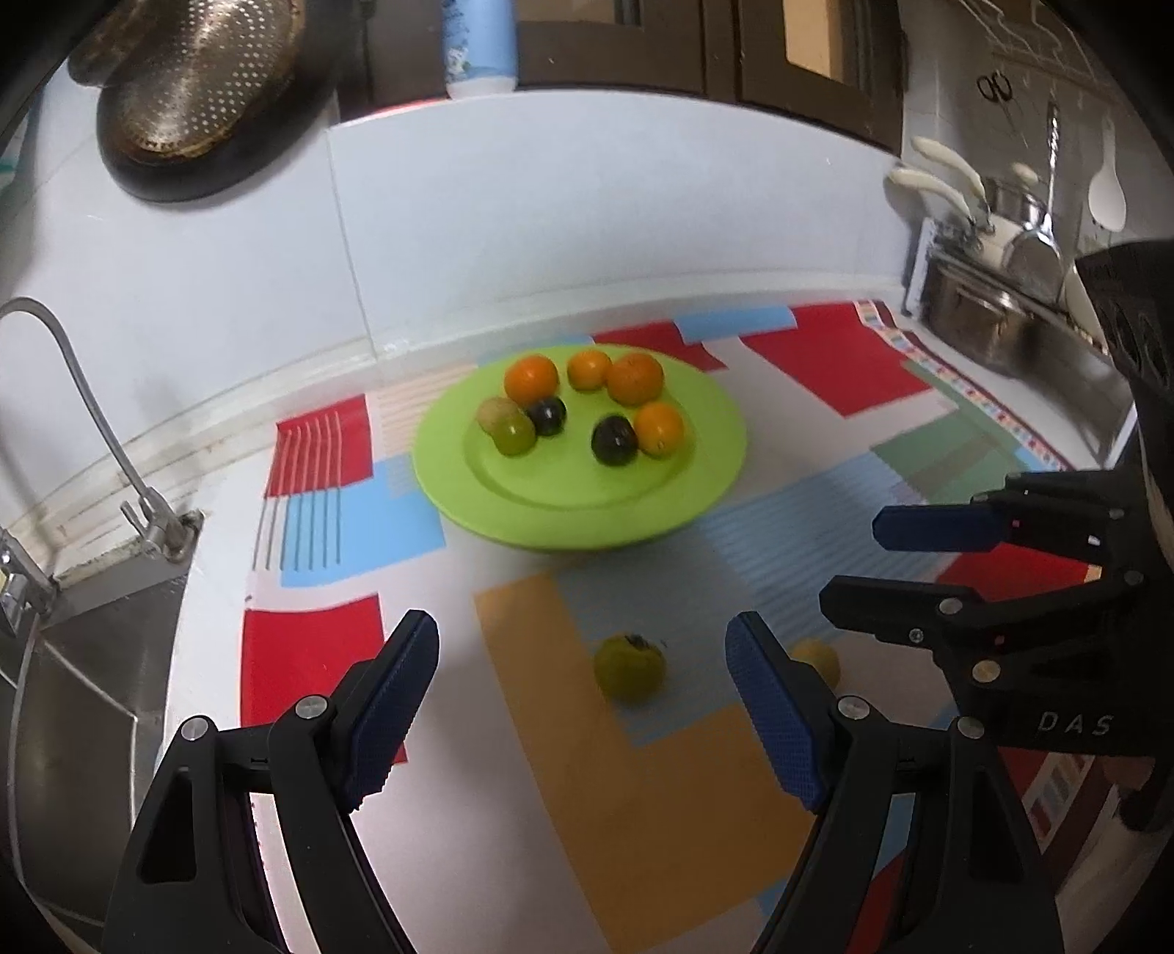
Suppose the green tomato at [629, 667] and the dark fruit at [613, 439] were shifted, keeping their distances from the camera, so it looked straight through both. Which would be in front, the dark fruit at [613, 439] or the green tomato at [629, 667]? Answer in JSON.

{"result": "the green tomato"}

If you slide a sheet of paper down over the printed photo from its top edge, which of the green tomato at [629, 667] or the dark fruit at [613, 439] gets hidden first? Answer in JSON.

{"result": "the dark fruit"}

Assuming identical actual sizes, which would cover more pixels: the green tomato at [629, 667] or the dark fruit at [613, 439]? Answer in JSON.

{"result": "the green tomato"}

If you convert top-origin pixel y to y-up coordinates using y' = height - y, which has the larger y', the green tomato at [629, 667] or the dark fruit at [613, 439]? Answer in JSON.

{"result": "the dark fruit"}

